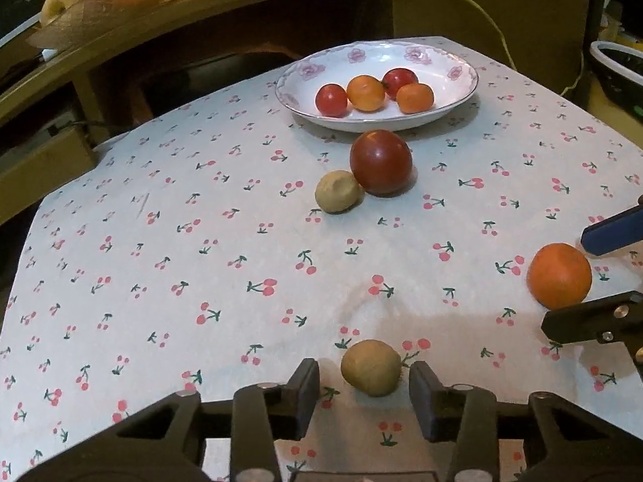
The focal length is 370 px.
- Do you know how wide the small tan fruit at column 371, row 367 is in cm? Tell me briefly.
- Around 2.6 centimetres, I'd say.
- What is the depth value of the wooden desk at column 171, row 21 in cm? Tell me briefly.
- Estimated at 28.0 centimetres.
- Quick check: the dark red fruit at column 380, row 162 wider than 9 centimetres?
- no
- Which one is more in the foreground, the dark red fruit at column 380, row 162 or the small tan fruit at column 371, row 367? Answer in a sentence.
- The nearer one is the small tan fruit.
